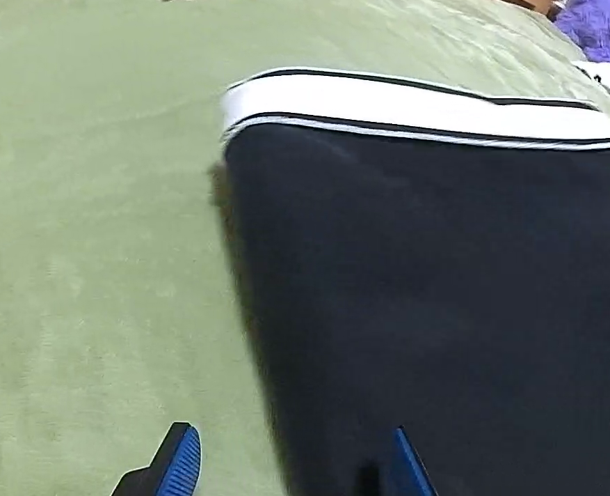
Q: How far are pixel column 522, row 393 and pixel column 586, row 487 from each other? [mm] Tell me briefly.
A: 62 millimeters or so.
Q: Distance, pixel column 140, row 146 to pixel column 21, row 324? [mm] Tell me briefly.
A: Best guess: 141 millimeters.
Q: Assess if pixel column 314, row 63 is at a larger distance from the camera than pixel column 522, row 393. Answer yes or no.
A: Yes
Q: nearer the camera? pixel column 448, row 352 or pixel column 140, row 146
Tell me briefly.
A: pixel column 448, row 352
Q: Camera distance of pixel column 586, row 487? [mm] Tell me briefly.
A: Maybe 154 millimeters.
Q: Depth to pixel column 21, row 324, please. [mm] Answer in a sentence.
A: I'd estimate 164 millimeters.
Q: What is the depth value of pixel column 316, row 484? [mm] Answer in a sentence.
A: Its depth is about 148 millimeters.
